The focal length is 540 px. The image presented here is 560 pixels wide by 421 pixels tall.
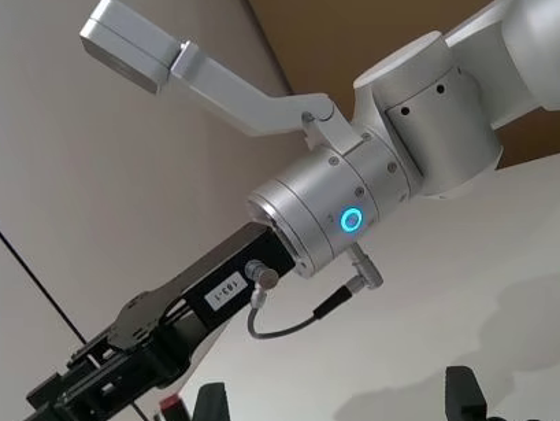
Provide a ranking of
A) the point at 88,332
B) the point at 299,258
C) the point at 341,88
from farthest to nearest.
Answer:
the point at 341,88
the point at 88,332
the point at 299,258

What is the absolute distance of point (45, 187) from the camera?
0.545 metres

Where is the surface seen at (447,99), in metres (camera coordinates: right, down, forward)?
(0.093, -0.062, 0.296)

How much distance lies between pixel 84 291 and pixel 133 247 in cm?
8.0

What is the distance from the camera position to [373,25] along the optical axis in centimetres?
78.2

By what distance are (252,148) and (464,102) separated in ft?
1.801

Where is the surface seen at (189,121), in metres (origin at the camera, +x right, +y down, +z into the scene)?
(-0.120, -0.119, 0.731)

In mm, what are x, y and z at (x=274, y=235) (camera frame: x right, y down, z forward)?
(-3, 13, 282)

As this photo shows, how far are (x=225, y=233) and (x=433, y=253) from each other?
0.278m

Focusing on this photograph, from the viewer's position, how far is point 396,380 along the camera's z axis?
1.583ft

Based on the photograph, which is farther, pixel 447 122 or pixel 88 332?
pixel 88 332

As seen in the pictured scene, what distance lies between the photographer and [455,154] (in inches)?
11.96

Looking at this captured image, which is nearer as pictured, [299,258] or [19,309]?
[299,258]

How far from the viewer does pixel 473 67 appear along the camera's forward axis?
31.2cm

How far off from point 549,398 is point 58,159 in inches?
19.71

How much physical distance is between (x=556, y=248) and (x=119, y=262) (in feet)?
1.536

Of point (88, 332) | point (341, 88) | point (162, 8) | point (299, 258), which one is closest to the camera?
point (299, 258)

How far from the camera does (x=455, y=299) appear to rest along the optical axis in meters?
0.551

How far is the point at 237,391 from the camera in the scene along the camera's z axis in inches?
22.45

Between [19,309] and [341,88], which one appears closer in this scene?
[19,309]

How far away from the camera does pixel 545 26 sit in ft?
0.895

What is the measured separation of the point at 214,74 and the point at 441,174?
14.0 cm

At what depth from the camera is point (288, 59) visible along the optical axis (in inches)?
34.60
